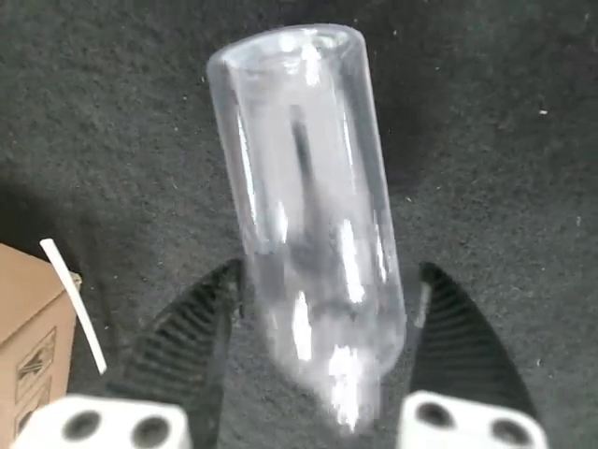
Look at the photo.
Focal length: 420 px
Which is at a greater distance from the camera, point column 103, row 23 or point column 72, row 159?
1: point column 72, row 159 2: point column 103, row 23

1: point column 72, row 159

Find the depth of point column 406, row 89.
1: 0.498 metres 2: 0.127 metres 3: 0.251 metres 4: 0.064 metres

2: 0.127 metres

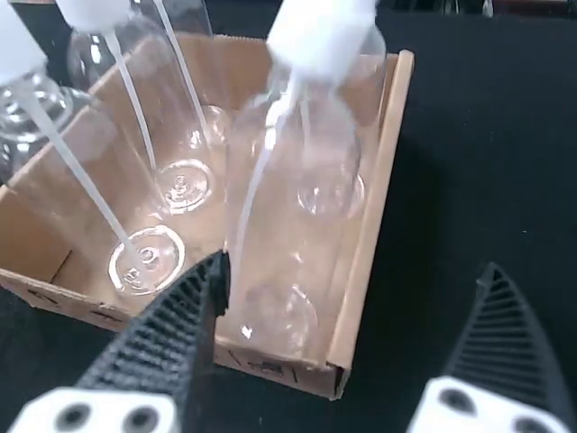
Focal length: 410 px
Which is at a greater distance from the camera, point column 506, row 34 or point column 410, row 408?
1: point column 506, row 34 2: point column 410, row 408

1: point column 506, row 34

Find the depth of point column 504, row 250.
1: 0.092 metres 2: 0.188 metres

2: 0.188 metres

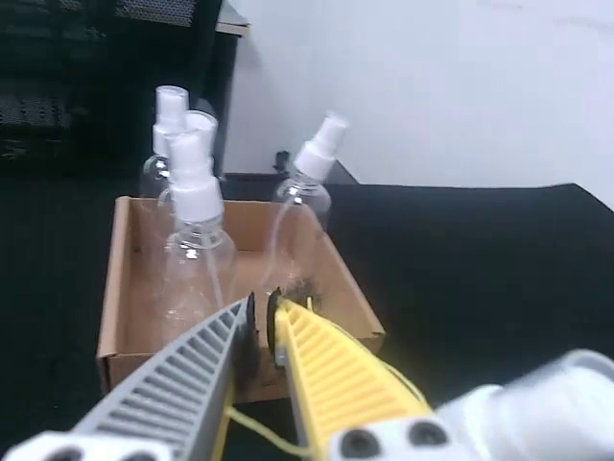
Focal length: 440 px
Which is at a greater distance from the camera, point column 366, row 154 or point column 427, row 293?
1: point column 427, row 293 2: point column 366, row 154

2: point column 366, row 154

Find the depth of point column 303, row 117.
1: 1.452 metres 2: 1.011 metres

1: 1.452 metres

